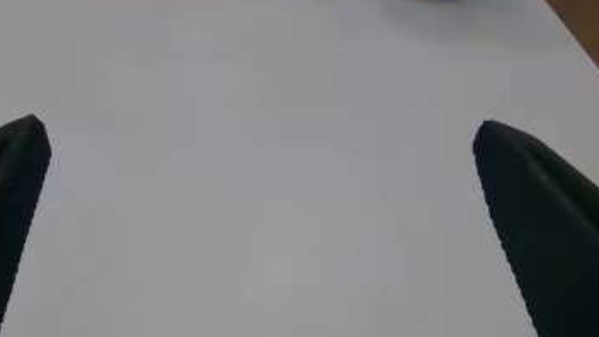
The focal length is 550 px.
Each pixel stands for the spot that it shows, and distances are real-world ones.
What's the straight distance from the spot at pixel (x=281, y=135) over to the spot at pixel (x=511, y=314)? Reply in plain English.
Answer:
~16 cm
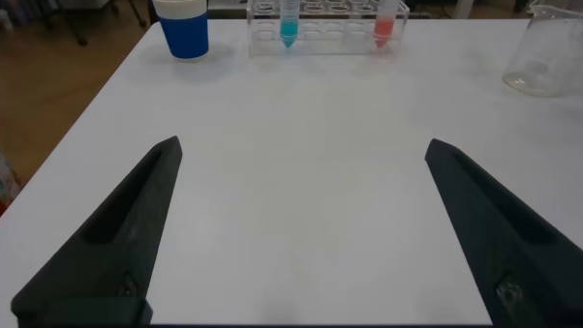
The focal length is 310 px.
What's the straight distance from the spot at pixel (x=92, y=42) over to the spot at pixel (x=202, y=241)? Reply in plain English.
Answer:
~258 cm
